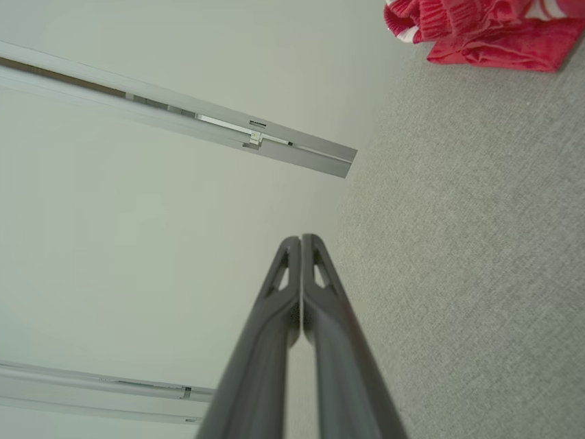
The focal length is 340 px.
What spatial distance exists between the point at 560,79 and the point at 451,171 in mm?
82

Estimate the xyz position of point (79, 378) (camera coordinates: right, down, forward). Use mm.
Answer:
(-761, 570, 1178)

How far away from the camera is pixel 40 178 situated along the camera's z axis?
2.526 feet

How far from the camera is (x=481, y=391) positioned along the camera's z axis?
17.7cm

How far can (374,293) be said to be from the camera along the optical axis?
295 mm

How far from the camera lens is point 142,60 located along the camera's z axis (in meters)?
0.64

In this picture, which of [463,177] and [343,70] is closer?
[463,177]

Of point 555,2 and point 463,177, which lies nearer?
point 555,2

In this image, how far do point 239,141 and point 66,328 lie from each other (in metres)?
0.84

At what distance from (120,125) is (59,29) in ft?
0.65

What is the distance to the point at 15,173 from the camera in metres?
0.76

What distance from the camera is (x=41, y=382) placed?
119.6 centimetres

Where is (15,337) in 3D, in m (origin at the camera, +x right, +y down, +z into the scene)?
(-0.897, 0.384, 1.058)

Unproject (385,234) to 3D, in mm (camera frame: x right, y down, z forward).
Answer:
(84, 13, 302)

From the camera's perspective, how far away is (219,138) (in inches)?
29.00

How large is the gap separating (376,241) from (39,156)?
790 millimetres

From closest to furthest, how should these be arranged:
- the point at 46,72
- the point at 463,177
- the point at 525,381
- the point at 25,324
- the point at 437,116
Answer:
the point at 525,381
the point at 463,177
the point at 437,116
the point at 46,72
the point at 25,324

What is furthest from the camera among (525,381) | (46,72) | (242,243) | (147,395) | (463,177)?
(147,395)

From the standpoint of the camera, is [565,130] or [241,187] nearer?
[565,130]

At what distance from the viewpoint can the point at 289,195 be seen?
0.82 m

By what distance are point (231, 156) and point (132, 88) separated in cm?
23.9

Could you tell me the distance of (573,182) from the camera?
0.510 feet

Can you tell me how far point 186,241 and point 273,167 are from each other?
1.013 feet
